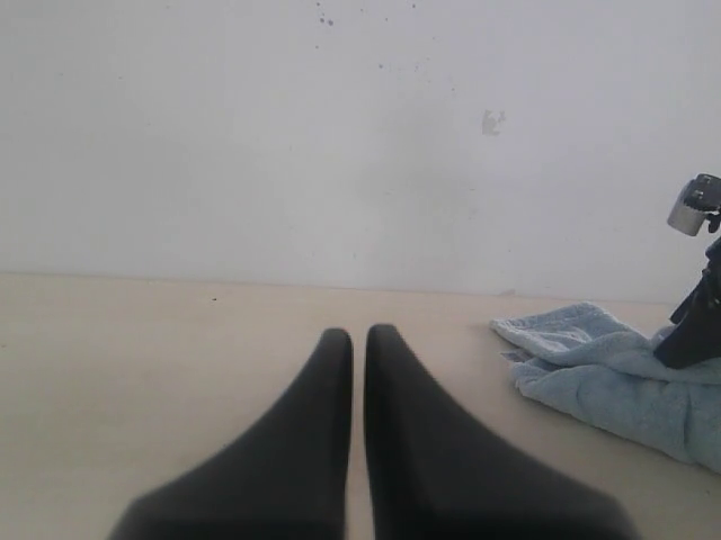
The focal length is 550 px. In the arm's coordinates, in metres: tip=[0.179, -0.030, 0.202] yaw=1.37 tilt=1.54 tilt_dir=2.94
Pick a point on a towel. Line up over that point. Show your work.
Towel: at (607, 371)
Going straight down, the gripper lands: below the picture
Gap right in the picture ≈ 0.234 m
Gap up in the picture ≈ 0.295 m
Picture right, in the arm's axes = (cos(yaw), sin(yaw)) = (cos(1.37), sin(1.37)) = (0.199, 0.980)
Picture up, in the arm's axes = (-sin(yaw), cos(yaw)) = (-0.980, 0.199)
Move = gap right × picture right + gap up × picture up = 0.234 × (0.199, 0.980) + 0.295 × (-0.980, 0.199) = (-0.243, 0.288) m
Goal = tip + move = (0.179, -0.030) + (-0.243, 0.288) = (-0.064, 0.258) m
Length of the move = √((-0.243)² + 0.288²) = 0.377 m
Lined up before the move (within 0.02 m)? 0.377 ≥ 0.02, so no
